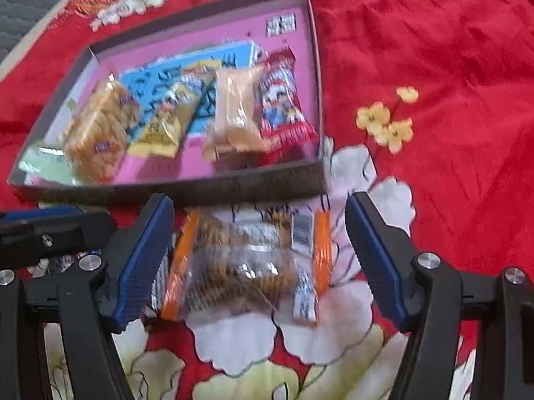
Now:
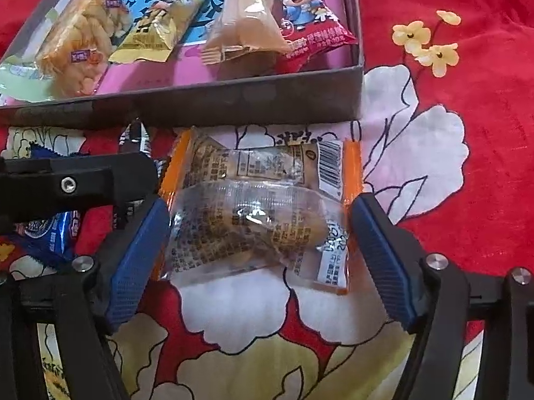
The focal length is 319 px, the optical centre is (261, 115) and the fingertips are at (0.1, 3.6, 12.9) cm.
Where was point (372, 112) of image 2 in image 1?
[339, 187]
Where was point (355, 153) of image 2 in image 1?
[324, 220]
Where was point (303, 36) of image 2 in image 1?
[277, 135]
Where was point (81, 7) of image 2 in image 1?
[99, 104]
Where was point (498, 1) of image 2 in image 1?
[458, 67]
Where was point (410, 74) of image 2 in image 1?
[369, 153]
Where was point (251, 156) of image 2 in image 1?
[240, 228]
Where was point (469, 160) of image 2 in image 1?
[415, 221]
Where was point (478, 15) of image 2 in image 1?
[436, 86]
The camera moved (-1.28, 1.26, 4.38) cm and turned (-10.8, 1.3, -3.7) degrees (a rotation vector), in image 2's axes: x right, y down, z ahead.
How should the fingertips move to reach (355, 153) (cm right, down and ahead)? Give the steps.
In image 1: (324, 220)
Lens distortion: small
Corrected for the turn = (324, 220) rotated by (10.8, -1.3, 3.7) degrees = (309, 160)
Parallax in x = 309 - 355 = -46 px
Pixels from centre = 309 - 261 = 48 px
Depth = (focal length × move right - pixels from centre × move ahead) / parallax = (319 × (-1.28) - 48 × 4.38) / (-46) = (-408.32 - 210.24) / (-46) = -618.56 / (-46) = 13.4 cm
Right of the camera ≈ 4.1 cm
Down from the camera ≈ 1.7 cm
From the fingertips = (right, down, depth) - fingertips = (4.1, 1.7, 13.4) - (0.1, 3.6, 12.9) = (4.0, -1.9, 0.5) cm
Between the fingers? maybe
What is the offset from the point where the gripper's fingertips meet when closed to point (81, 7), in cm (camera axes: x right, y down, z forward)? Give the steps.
In image 1: (99, 104)
Lens distortion: too large to triangulate
Depth ≈ 18.1 cm
Right of the camera ≈ -12.2 cm
Down from the camera ≈ -7.3 cm
From the fingertips = (right, down, depth) - fingertips = (-12.2, -7.3, 18.1) - (0.1, 3.6, 12.9) = (-12.3, -10.9, 5.2) cm
Between the fingers? no
